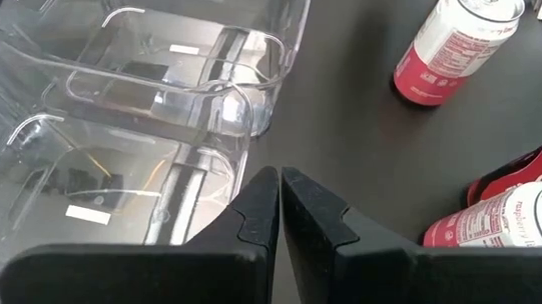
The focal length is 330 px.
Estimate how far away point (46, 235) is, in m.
0.276
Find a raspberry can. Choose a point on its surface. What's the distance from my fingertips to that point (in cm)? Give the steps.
Where the fingertips would meet: at (282, 184), depth ≈ 11.0 cm
Raspberry can: at (471, 23), depth ≈ 26.2 cm
Ahead = object depth − fingertip depth = 26.2 − 11.0 = 15.2 cm
Right of the fingertips ≈ 16.9 cm
Down from the fingertips ≈ -10.4 cm
Distance = √(ahead² + right² + down²) = √(15.2² + 16.9² + (-10.4)²) = 25.0 cm
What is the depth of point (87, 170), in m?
0.306
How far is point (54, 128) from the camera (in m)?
0.325
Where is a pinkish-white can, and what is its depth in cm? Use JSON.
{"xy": [517, 219], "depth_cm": 18.7}
